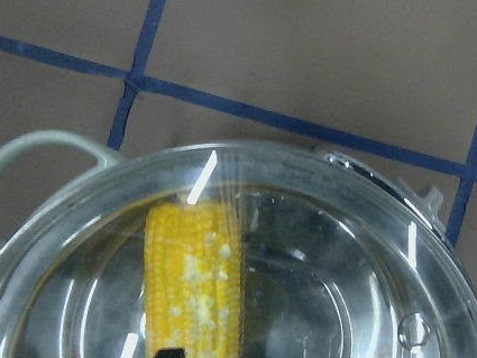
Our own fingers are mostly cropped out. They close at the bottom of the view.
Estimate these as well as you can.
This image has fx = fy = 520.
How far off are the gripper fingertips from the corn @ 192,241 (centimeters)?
10.9 cm
